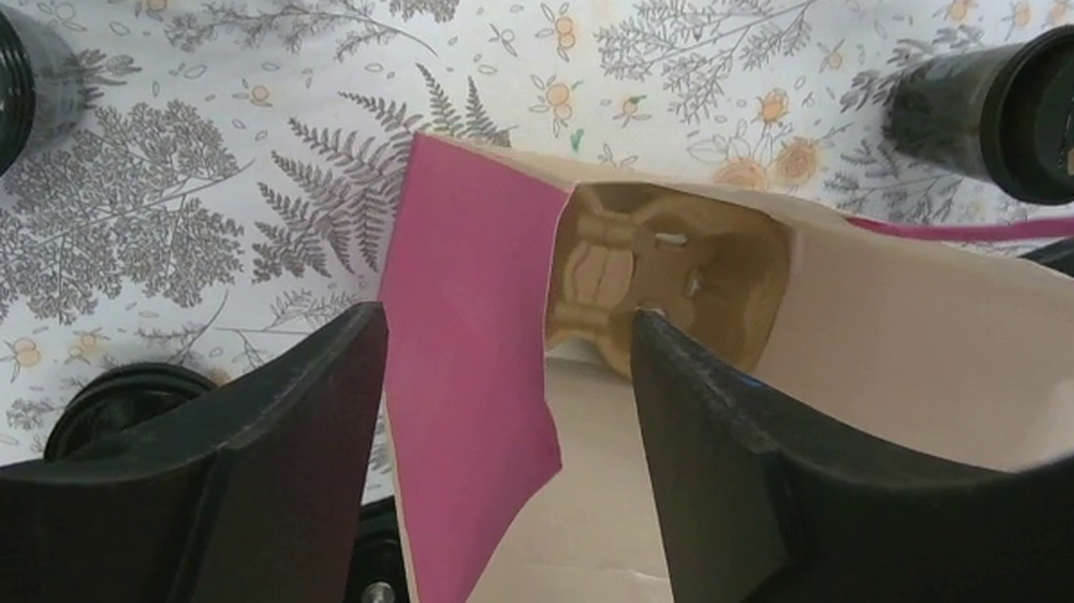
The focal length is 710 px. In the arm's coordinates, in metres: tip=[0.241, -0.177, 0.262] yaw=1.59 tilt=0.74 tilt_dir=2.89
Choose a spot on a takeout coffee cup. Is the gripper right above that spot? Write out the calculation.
Takeout coffee cup: at (17, 99)
Going straight down, the gripper lands at: (403, 196)
Error right in the image ~ -0.142 m
Error up in the image ~ 0.049 m
Image right, in the arm's axes = (cos(yaw), sin(yaw)) = (cos(1.59), sin(1.59)) = (-0.019, 1.000)
Image up, in the arm's axes = (-sin(yaw), cos(yaw)) = (-1.000, -0.019)
Move = error right * image right + error up * image up = -0.142 * (-0.019, 1.000) + 0.049 * (-1.000, -0.019) = (-0.046, -0.143) m
Target = tip + move = (0.241, -0.177) + (-0.046, -0.143) = (0.195, -0.320) m
Distance to move = sqrt((-0.046)**2 + (-0.143)**2) = 0.150 m
Lined up (within 0.02 m)? 0.150 >= 0.02, so no
